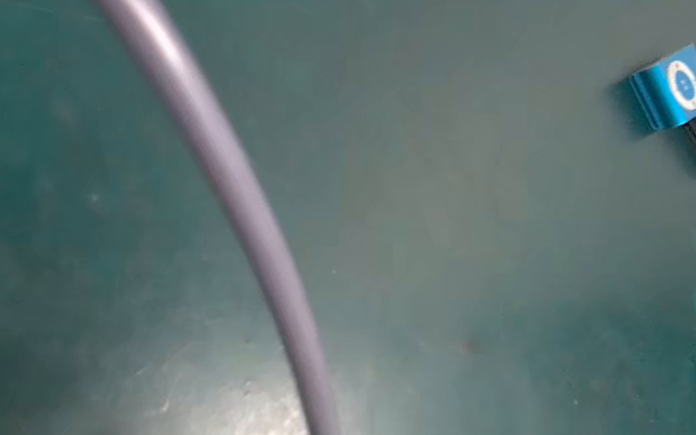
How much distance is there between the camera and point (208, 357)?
0.149 meters

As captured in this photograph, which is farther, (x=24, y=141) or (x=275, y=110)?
(x=275, y=110)

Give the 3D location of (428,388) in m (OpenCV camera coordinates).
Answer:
(0.023, 0.052, 0.196)

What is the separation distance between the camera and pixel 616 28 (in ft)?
1.072

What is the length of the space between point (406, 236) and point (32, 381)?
131mm

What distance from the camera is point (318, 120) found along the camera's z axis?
196 millimetres

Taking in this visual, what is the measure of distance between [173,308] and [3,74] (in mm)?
74

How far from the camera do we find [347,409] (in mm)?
174

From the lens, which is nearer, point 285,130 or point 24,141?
point 24,141

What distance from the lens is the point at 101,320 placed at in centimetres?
13.2

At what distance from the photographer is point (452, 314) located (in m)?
0.211

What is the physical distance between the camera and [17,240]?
12.3 centimetres

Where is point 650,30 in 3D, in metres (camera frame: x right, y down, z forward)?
(0.140, -0.085, 0.345)

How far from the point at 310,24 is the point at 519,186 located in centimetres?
10.4

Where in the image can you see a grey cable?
(186, 77)

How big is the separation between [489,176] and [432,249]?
0.044 m

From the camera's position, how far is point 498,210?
24.0 centimetres

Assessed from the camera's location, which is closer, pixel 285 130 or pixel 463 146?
pixel 285 130
